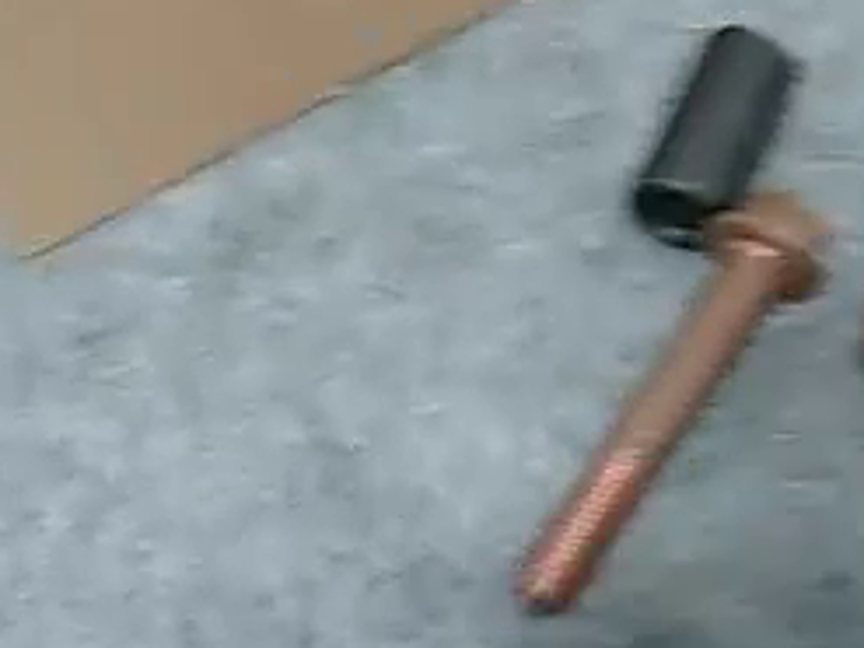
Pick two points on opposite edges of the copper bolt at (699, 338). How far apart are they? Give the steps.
Actual size ≈ 7.2 cm
Edge pixels: (517, 574), (800, 209)
Size in the image = √((800 − 517)² + (574 − 209)²) = 462 px
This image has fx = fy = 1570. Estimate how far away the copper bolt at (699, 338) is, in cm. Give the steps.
Distance = focal length × actual size / size in the image = 1570 × 7.2 / 462 = 24.5 cm
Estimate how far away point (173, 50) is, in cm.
26.6
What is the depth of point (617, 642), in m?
0.237
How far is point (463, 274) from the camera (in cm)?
27.1
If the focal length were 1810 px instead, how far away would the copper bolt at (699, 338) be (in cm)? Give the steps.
Distance = focal length × actual size / size in the image = 1810 × 7.2 / 462 = 28.2 cm
